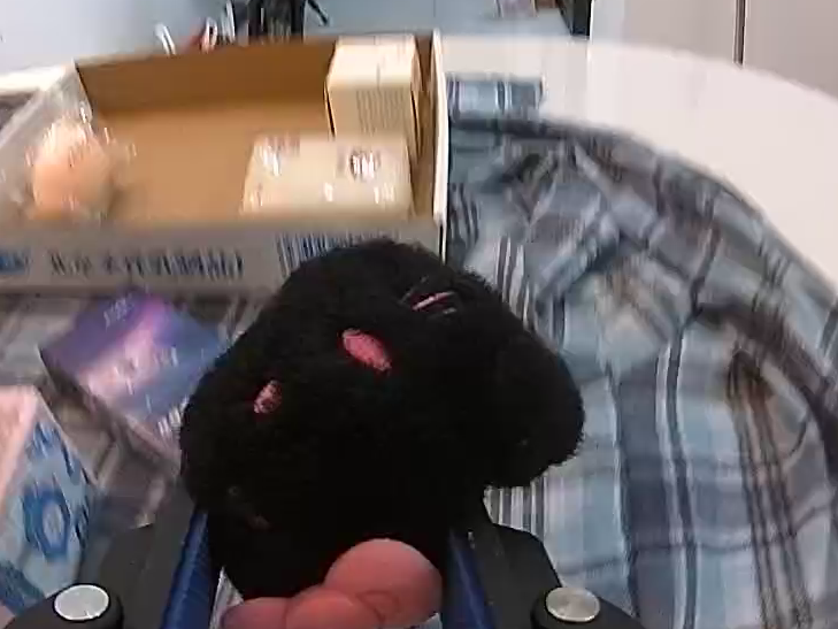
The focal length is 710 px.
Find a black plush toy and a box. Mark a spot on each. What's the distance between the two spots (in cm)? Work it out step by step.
Black plush toy: pixel (385, 390), depth: about 9.4 cm
Box: pixel (8, 529), depth: about 16.7 cm
Offset across the image: about 10.4 cm
Depth offset = 16.7 - 9.4 = 7.3 cm
Total distance = sqrt(offset across the image^2 + depth offset^2) = sqrt(10.4^2 + 7.3^2) = 12.7 cm
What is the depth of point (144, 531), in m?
0.09
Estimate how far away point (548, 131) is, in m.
0.34
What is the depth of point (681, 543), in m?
0.18
